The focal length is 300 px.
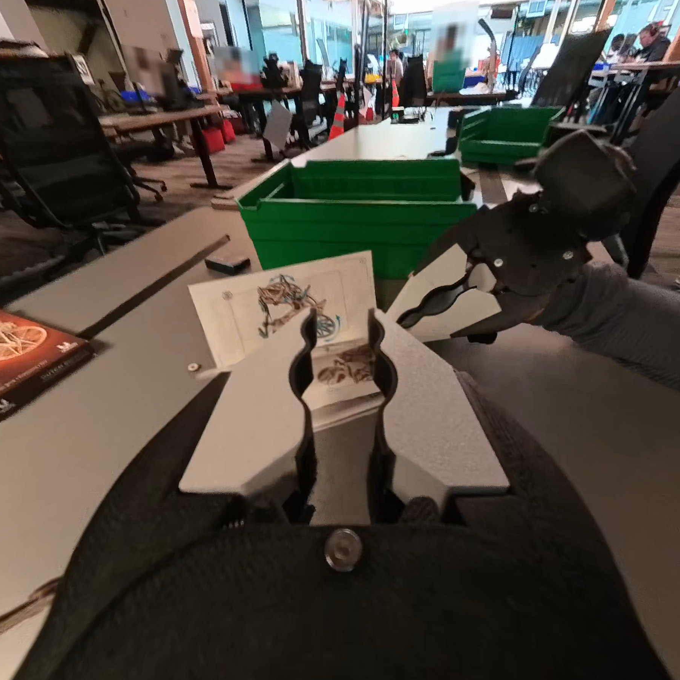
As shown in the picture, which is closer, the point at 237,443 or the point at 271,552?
the point at 271,552

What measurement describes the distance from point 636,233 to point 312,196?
83.0cm

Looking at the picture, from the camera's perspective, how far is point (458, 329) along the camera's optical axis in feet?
0.760

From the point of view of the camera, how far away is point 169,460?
2.72 inches

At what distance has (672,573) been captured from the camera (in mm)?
161

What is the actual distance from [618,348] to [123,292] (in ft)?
1.853

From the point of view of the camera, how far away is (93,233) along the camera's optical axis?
1.851m

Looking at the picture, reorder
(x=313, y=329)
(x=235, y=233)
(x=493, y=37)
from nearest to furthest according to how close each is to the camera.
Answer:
(x=313, y=329)
(x=235, y=233)
(x=493, y=37)

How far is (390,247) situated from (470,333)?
18.7 cm

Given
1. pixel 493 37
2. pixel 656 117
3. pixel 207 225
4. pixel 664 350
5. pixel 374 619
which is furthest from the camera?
pixel 493 37

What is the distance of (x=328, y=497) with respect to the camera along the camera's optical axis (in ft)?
0.667

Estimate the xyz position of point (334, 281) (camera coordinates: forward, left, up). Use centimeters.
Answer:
(28.9, 0.5, 5.6)

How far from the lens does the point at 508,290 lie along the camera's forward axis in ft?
0.723

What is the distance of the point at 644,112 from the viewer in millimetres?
3624

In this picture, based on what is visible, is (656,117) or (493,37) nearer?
(656,117)

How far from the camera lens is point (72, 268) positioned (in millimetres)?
1991

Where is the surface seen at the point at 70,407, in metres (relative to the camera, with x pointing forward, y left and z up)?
(0.275, 0.238, -0.059)

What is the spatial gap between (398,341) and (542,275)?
162 millimetres

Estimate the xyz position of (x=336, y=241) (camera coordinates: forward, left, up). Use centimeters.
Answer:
(38.5, 0.4, 12.5)

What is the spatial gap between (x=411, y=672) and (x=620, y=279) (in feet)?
1.040

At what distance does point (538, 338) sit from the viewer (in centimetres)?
31.0

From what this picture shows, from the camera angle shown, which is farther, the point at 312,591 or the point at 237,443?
the point at 237,443

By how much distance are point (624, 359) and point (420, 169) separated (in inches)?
15.22
